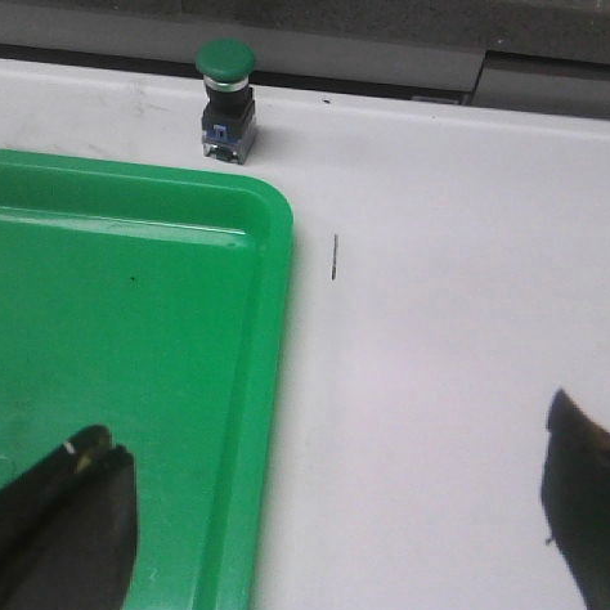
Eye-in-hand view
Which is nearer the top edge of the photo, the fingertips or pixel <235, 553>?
The fingertips
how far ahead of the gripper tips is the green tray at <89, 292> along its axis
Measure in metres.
About 0.257 metres
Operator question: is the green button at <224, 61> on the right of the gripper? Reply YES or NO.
NO
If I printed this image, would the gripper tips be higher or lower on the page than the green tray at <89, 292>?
Lower
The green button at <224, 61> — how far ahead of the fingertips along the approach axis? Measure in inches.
About 13.1 inches
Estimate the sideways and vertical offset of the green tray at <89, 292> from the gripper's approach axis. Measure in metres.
Left 0.143 metres / down 0.062 metres
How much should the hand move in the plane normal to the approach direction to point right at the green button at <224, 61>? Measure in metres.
Left 0.067 metres / up 0.067 metres
